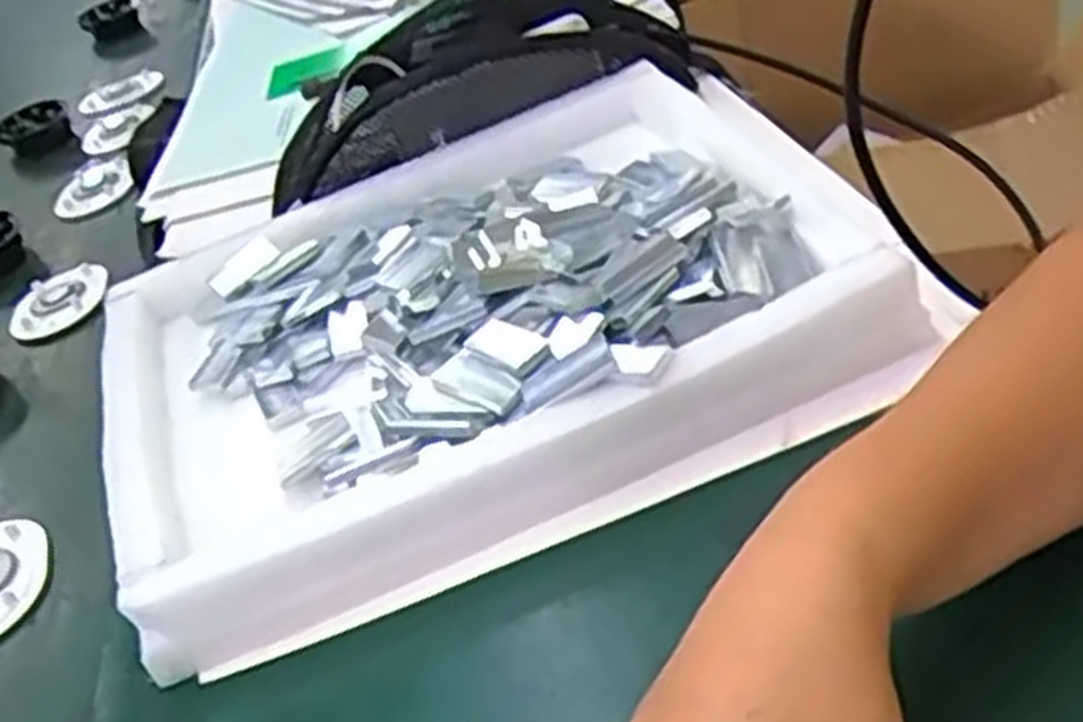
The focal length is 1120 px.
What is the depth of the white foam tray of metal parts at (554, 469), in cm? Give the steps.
Opposite edges: (117, 607), (930, 276)
Actual span ≈ 44.9 cm
Span in pixels = √((930 - 117)² + (607 - 276)²) = 878 px
Distance = focal length · actual span / span in pixels = 1120 · 44.9 / 878 = 57.3 cm
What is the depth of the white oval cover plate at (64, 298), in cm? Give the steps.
Opposite edges: (8, 323), (107, 286)
Actual span ≈ 7.5 cm
Span in pixels = √((107 - 8)² + (323 - 286)²) = 106 px
Distance = focal length · actual span / span in pixels = 1120 · 7.5 / 106 = 79.2 cm
